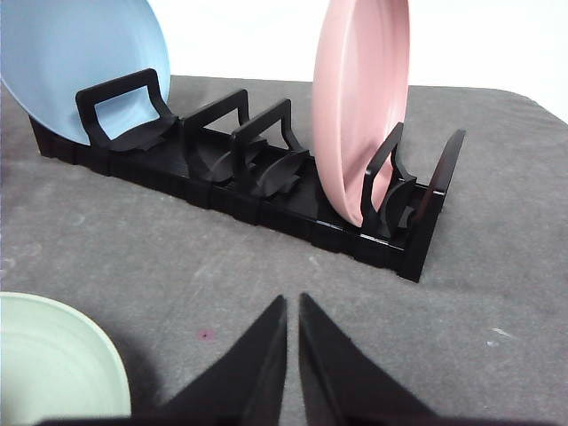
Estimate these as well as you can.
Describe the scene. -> A black rack sits on a grey speckled surface, holding a light blue plate on the left and a pink plate towards the right. A pale green dish is partly visible at the lower left. Dark gripper fingers reach in from the bottom edge.
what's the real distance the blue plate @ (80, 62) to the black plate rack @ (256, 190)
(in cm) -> 24.3 cm
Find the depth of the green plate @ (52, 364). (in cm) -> 21.8 cm
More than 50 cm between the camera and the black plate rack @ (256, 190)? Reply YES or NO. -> NO
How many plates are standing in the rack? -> Two plates
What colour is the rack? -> Black
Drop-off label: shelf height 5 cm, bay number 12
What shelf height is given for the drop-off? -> 5 cm
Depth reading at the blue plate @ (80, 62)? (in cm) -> 41.7 cm
